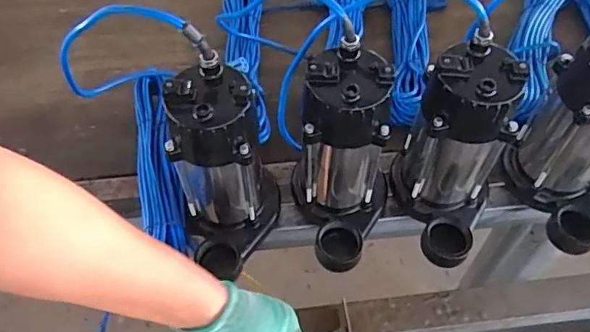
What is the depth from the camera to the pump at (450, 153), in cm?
57.1
